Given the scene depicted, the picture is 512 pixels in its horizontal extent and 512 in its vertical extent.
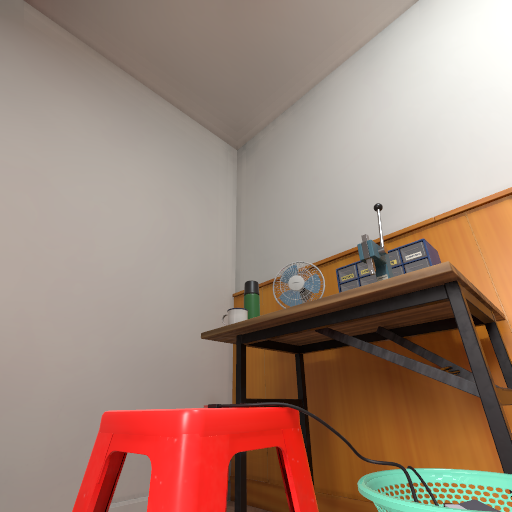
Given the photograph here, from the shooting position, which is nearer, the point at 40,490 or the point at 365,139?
the point at 40,490

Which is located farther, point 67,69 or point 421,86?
point 67,69

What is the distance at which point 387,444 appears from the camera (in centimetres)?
124.7

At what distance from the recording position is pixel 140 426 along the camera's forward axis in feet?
1.504

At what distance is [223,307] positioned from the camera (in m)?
2.160

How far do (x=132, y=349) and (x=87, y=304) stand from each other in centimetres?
32.9

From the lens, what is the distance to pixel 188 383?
69.94 inches

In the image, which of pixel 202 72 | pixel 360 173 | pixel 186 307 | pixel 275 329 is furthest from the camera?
pixel 202 72

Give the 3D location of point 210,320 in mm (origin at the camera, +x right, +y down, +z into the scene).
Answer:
(-306, 433, 2041)

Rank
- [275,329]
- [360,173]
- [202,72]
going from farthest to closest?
[202,72] > [360,173] > [275,329]

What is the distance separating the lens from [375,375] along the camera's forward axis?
1365mm

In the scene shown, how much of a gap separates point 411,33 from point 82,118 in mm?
2070

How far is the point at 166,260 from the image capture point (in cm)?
195.2

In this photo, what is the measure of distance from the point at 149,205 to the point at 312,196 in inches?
42.47

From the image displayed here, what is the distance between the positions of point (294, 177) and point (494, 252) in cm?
133.4

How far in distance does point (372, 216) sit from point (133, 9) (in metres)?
1.942

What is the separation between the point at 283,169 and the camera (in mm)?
2331

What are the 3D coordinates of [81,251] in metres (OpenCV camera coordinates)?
(-0.917, -0.024, 1.596)

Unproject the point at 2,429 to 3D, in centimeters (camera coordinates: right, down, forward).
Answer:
(-97.5, 66.7, 116.8)

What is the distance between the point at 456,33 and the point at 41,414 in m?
2.720

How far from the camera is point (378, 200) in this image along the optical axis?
1.649 metres

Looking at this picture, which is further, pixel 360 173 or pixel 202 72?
pixel 202 72

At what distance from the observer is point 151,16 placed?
193.3cm
